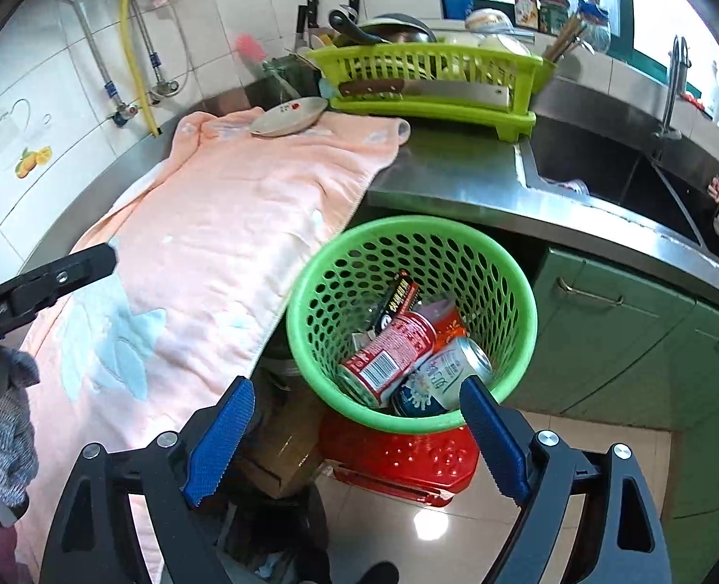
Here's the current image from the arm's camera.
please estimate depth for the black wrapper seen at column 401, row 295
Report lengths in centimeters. I'd say 41 cm.
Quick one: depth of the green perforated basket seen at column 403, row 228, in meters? I'd say 0.38 m.
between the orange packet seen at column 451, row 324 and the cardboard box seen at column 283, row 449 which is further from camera The farther one is the cardboard box.
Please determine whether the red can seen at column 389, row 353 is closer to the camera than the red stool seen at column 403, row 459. Yes.
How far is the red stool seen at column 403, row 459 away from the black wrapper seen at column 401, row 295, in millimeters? My estimate is 267 mm.
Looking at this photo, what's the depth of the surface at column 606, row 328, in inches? Somewhere near 15 in.
